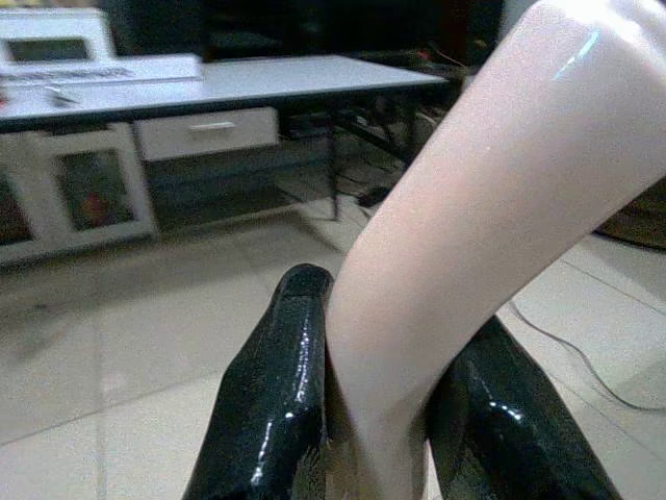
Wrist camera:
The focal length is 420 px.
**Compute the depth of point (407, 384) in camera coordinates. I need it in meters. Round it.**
0.06 meters

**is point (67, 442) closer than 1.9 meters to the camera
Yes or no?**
Yes

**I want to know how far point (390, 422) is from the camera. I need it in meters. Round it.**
0.07 meters

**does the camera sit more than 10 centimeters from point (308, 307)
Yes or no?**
No

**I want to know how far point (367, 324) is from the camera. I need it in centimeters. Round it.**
6 centimeters

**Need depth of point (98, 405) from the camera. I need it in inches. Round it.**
36 inches

